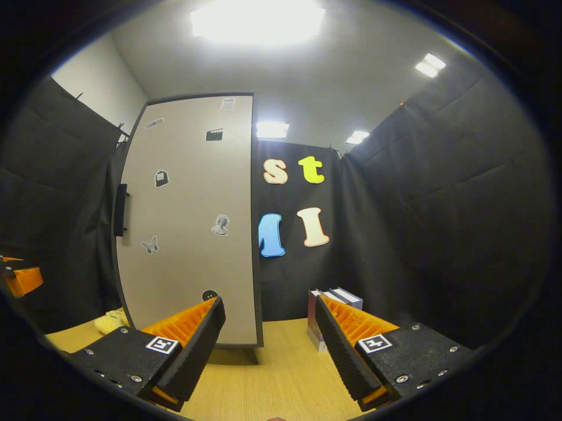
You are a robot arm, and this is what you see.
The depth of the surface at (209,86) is 178.6 cm.
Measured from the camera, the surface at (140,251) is 35.6 cm away.
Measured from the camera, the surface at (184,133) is 42.2 cm away.
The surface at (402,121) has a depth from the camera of 76.4 cm.
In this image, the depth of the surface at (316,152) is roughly 155.2 cm.
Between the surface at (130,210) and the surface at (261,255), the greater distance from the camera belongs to the surface at (261,255).
